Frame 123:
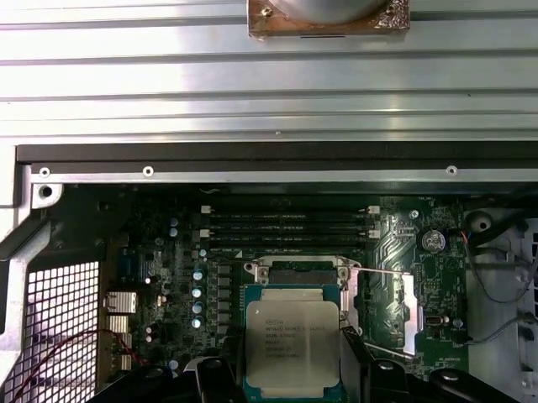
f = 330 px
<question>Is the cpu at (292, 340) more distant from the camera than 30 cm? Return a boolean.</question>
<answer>false</answer>
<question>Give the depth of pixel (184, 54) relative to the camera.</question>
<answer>about 33.5 cm</answer>
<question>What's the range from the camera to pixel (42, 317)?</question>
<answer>about 20.0 cm</answer>
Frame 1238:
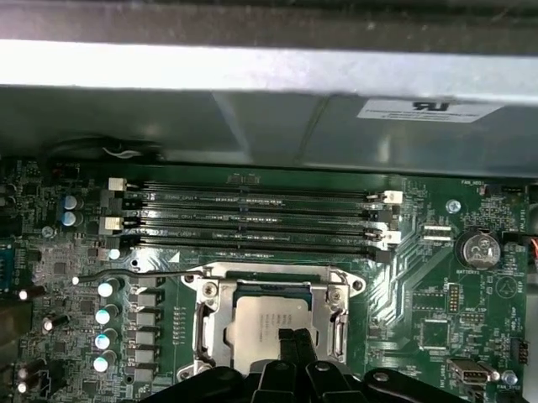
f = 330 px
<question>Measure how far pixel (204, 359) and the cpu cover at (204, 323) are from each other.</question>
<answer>about 2.0 cm</answer>
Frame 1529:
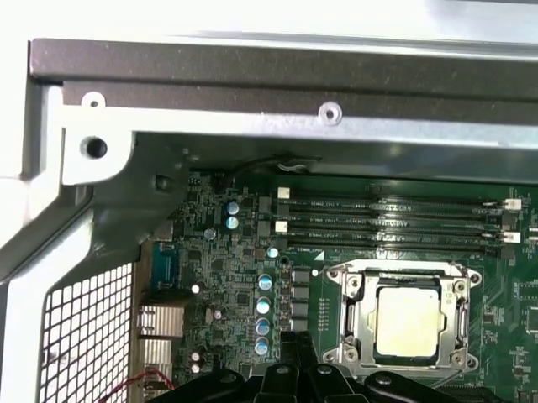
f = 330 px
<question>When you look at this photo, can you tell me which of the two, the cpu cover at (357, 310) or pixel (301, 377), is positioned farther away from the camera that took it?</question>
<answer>the cpu cover at (357, 310)</answer>
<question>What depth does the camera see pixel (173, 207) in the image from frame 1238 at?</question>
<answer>about 18.6 cm</answer>
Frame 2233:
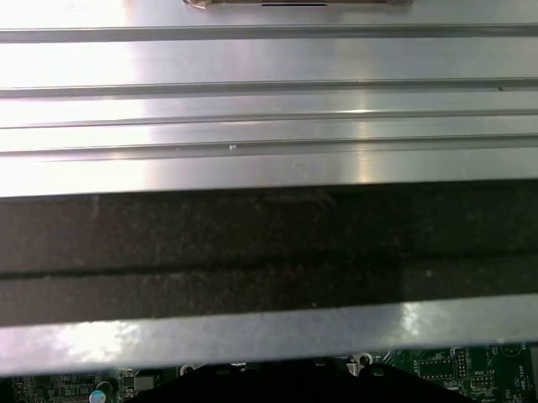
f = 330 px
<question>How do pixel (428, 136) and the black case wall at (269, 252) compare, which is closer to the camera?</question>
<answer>the black case wall at (269, 252)</answer>
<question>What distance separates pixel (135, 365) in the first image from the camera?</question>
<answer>about 27.9 cm</answer>
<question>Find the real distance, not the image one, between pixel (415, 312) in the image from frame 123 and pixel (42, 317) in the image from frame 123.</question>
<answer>about 24.5 cm</answer>
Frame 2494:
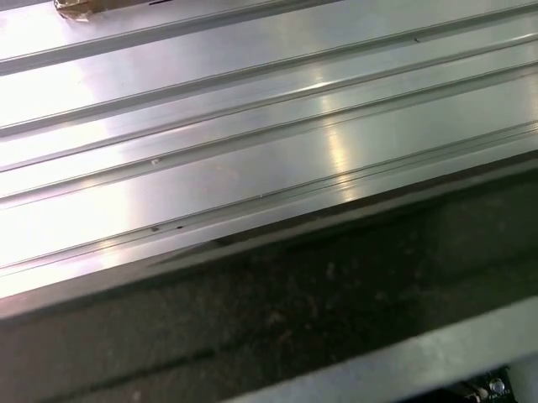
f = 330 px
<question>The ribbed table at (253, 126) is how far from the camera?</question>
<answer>about 21.0 cm</answer>
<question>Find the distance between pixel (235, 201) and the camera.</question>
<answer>about 21.0 cm</answer>
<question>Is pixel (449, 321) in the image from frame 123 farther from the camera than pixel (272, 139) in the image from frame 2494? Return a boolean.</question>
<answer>true</answer>
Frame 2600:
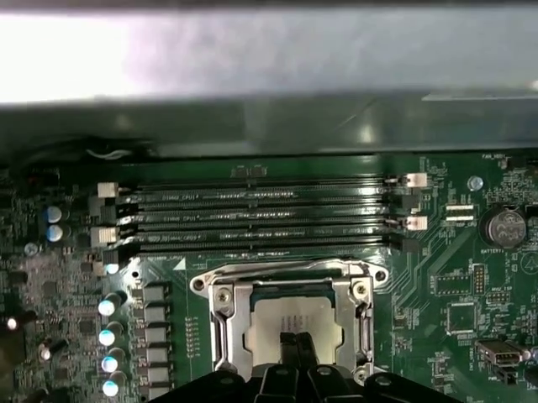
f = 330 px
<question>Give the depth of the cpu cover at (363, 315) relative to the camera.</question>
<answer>about 17.0 cm</answer>
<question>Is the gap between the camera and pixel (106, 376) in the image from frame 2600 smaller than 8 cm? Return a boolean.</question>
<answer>false</answer>
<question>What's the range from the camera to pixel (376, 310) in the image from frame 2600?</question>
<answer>about 17.6 cm</answer>
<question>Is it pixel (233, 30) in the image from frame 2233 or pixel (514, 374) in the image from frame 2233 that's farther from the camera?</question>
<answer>pixel (233, 30) in the image from frame 2233</answer>
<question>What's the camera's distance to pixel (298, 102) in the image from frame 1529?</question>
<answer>about 7.0 cm</answer>
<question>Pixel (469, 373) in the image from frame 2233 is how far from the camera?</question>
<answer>about 18.3 cm</answer>
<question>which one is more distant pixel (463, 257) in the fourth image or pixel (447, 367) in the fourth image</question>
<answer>pixel (447, 367) in the fourth image</answer>
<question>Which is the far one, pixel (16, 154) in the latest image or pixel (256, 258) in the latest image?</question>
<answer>pixel (256, 258) in the latest image</answer>
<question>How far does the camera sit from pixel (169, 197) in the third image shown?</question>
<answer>about 14.8 cm</answer>
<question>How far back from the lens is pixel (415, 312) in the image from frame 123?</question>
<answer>about 23.4 cm</answer>
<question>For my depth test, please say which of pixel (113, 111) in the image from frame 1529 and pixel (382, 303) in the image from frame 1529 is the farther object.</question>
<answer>pixel (382, 303) in the image from frame 1529</answer>
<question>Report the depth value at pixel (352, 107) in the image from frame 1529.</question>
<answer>about 7.0 cm</answer>
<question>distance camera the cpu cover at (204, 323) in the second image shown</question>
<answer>about 18.1 cm</answer>
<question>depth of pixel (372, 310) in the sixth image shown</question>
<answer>about 17.1 cm</answer>
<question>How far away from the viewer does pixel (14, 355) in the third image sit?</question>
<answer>about 8.4 cm</answer>
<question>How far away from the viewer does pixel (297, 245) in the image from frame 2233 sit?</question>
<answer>about 3.5 cm</answer>
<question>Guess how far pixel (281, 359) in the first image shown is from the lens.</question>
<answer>about 15.0 cm</answer>
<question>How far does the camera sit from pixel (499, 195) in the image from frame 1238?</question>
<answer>about 18.6 cm</answer>
